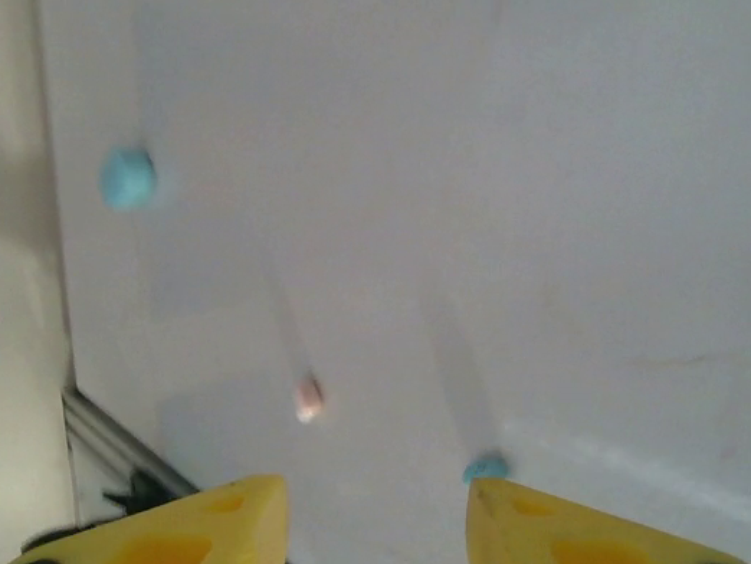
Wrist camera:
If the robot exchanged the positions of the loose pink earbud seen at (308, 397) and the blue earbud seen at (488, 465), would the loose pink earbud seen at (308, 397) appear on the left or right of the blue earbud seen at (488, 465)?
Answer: Right.
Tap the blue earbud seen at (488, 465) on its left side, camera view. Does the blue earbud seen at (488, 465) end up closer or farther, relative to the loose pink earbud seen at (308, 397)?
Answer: Farther.
